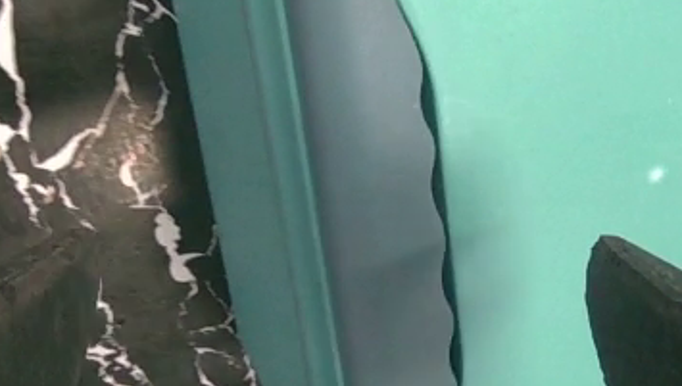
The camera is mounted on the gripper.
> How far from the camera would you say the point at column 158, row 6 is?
around 284 millimeters
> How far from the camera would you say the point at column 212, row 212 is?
around 310 millimeters
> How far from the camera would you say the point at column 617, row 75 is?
around 171 millimeters
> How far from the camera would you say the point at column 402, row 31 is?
around 152 millimeters
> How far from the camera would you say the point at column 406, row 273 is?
around 166 millimeters
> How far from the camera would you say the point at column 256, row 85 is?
around 169 millimeters
